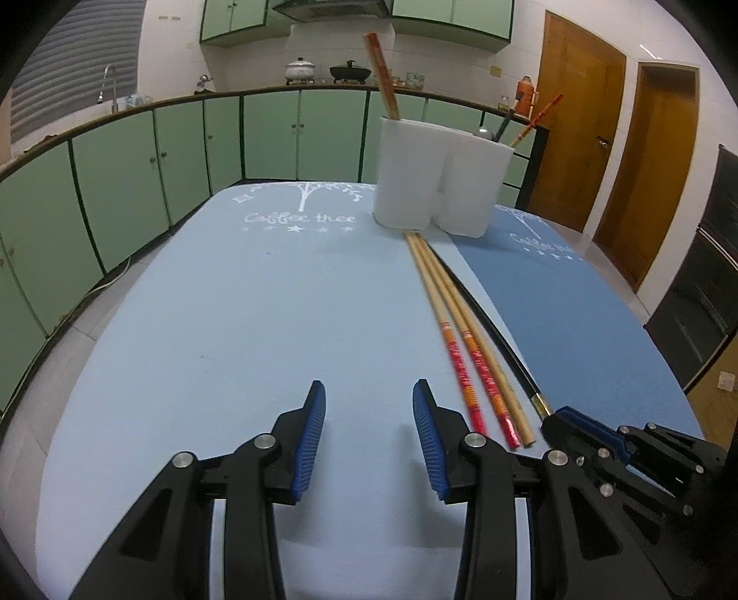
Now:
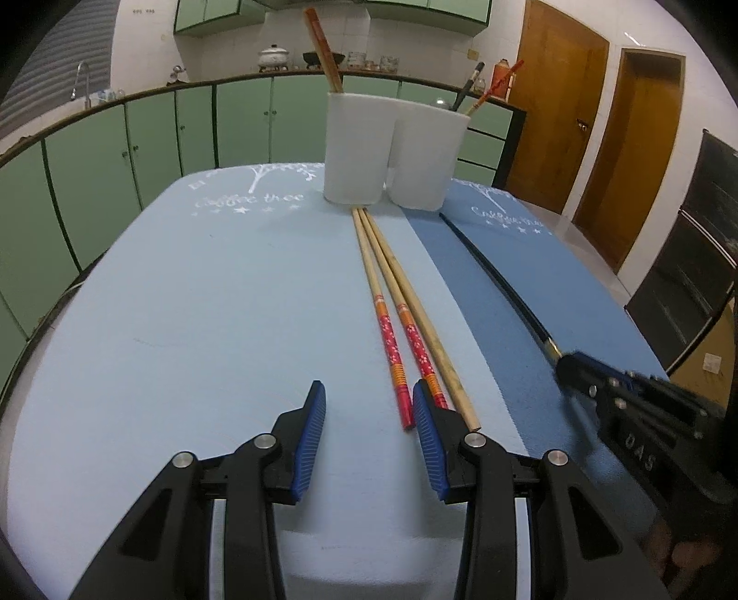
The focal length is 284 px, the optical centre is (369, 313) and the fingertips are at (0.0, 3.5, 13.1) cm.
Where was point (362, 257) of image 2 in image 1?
[423, 283]
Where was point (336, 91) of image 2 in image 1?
[392, 118]
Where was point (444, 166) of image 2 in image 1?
[490, 195]
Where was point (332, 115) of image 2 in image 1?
[387, 141]
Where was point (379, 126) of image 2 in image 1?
[432, 154]
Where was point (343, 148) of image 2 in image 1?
[397, 174]
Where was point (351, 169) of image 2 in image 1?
[403, 194]
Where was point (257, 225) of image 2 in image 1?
[310, 244]
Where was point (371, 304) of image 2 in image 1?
[436, 330]
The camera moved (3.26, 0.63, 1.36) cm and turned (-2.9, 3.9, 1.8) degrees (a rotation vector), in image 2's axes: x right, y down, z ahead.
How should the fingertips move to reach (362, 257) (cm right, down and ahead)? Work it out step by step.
In image 1: (423, 283)
Lens distortion: small
Corrected for the turn = (423, 283) rotated by (2.9, -3.9, -1.8) degrees = (402, 267)
Shift in x = 402 - 362 = 40 px
Pixels from centre = 402 - 369 = 33 px
Depth = (focal length × move right - pixels from centre × move ahead) / shift = (284 × 3.26 - 33 × 1.36) / 40 = (925.84 - 44.88) / 40 = 880.96 / 40 = 22.0 cm
Right of the camera = (x - centre x) × depth / focal length = (362 - 369) × 22.0 / 284 = -0.5 cm
Down from the camera = (y - centre y) × depth / focal length = (257 - 313) × 22.0 / 284 = -4.3 cm
From the fingertips = (right, down, depth) - fingertips = (-0.5, -4.3, 22.0) - (0.0, 3.5, 13.1) = (-0.5, -7.8, 8.9) cm
Between the fingers? no
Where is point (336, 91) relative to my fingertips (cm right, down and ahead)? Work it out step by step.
In image 1: (392, 118)
Lens distortion: too large to triangulate
Depth by eye ≈ 20.2 cm
Right of the camera ≈ -3.0 cm
Down from the camera ≈ -20.6 cm
From the fingertips = (right, down, depth) - fingertips = (-3.0, -20.6, 20.2) - (0.0, 3.5, 13.1) = (-3.0, -24.1, 7.1) cm
Between the fingers? no
